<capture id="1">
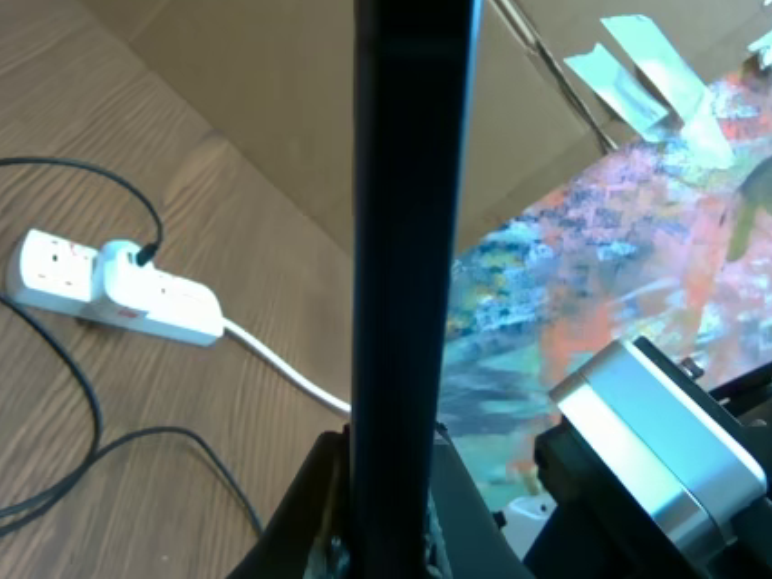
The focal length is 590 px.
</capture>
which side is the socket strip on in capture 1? Left.
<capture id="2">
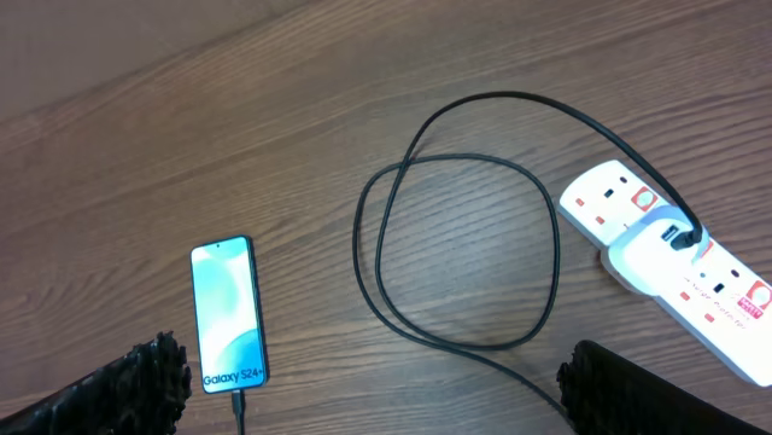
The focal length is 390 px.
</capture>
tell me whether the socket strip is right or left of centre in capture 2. Right.
